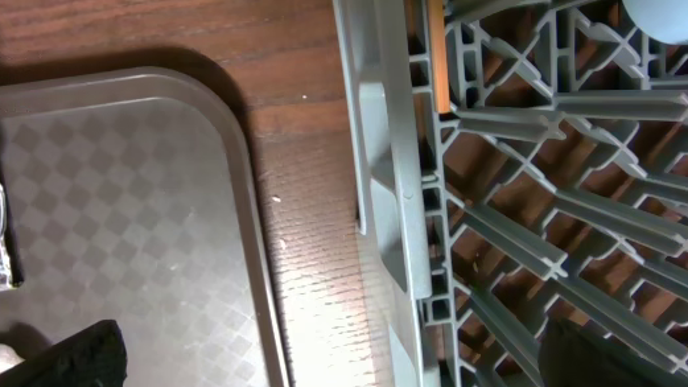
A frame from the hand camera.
The camera sees pixel (299, 115) at a depth of 23.6 cm.
Measured from the camera, the closer of pixel (425, 289) and pixel (305, 115) is pixel (425, 289).
The estimated depth of pixel (623, 70) from the camera is 23.2 cm.
The range from the camera to pixel (658, 169) is 24.7 cm.
As the crow flies, pixel (609, 206) to pixel (299, 115) is 16.1 cm.
From pixel (305, 115) to pixel (658, 169) it is 20.0 cm.
